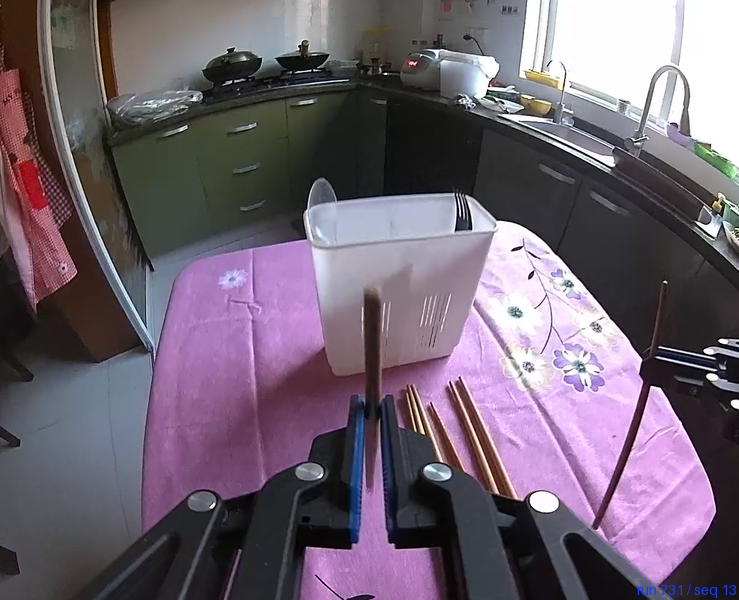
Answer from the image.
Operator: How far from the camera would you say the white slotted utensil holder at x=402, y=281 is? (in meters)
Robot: About 0.258 meters.
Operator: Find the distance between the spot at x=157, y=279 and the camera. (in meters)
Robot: About 1.560 meters.
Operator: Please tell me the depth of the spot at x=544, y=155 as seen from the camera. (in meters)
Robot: About 0.844 meters.
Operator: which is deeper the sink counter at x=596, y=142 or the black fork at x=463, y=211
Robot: The sink counter.
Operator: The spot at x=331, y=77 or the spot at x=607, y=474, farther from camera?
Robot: The spot at x=331, y=77.
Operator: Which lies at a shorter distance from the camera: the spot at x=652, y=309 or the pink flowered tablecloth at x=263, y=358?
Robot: The pink flowered tablecloth at x=263, y=358.
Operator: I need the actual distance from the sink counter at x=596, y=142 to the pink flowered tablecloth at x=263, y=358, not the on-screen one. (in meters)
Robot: About 1.349 meters.
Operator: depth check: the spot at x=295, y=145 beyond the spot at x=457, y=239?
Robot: Yes.
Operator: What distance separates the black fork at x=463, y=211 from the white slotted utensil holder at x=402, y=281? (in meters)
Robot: About 0.086 meters.
